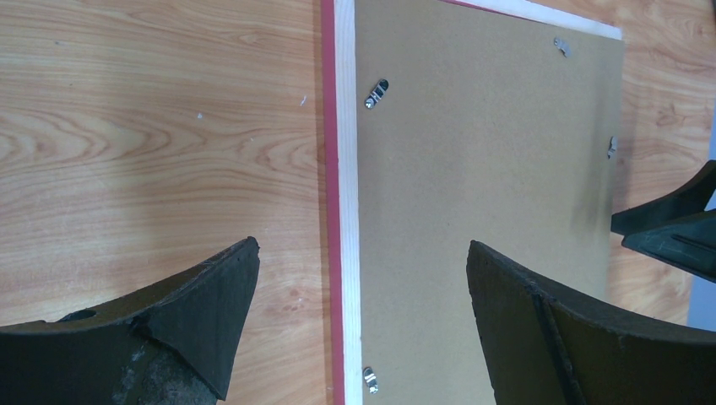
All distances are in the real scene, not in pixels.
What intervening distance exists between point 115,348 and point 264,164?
176 millimetres

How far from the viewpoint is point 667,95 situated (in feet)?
1.601

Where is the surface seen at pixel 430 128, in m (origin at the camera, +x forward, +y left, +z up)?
(0.288, -0.052, 0.061)

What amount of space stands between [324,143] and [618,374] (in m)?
0.213

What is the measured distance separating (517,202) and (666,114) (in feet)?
1.086

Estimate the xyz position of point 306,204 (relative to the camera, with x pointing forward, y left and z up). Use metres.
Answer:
(0.248, 0.039, 0.001)

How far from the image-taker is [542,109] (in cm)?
35.0

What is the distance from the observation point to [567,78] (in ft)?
1.194

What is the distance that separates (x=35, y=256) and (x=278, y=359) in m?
0.149

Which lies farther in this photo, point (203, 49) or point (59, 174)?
point (203, 49)

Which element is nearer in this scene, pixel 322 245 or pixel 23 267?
pixel 23 267

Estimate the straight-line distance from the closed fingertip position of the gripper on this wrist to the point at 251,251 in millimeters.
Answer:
43

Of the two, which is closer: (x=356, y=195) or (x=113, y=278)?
(x=113, y=278)

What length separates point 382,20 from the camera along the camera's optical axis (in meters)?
0.259

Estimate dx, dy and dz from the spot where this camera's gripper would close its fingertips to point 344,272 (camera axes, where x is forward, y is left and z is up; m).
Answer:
(0.101, 0.012, -0.029)

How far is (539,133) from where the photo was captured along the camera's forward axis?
0.352 metres

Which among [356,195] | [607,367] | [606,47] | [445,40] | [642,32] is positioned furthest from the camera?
[642,32]

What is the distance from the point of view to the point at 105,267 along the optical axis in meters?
0.194

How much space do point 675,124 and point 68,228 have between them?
0.689 m

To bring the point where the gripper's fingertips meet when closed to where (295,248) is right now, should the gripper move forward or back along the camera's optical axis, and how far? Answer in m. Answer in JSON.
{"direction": "forward", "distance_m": 0.098}

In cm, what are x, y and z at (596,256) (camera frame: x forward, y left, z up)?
(43.7, -28.0, -6.2)

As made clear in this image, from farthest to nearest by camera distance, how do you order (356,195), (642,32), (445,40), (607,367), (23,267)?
1. (642,32)
2. (445,40)
3. (356,195)
4. (23,267)
5. (607,367)

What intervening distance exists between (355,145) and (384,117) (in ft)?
0.127

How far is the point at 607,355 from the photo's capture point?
0.212 feet

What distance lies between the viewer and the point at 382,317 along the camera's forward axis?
0.284 meters

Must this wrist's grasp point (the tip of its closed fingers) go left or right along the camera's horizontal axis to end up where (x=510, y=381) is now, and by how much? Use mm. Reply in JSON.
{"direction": "right", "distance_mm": 44}

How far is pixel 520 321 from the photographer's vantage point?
9.9 cm
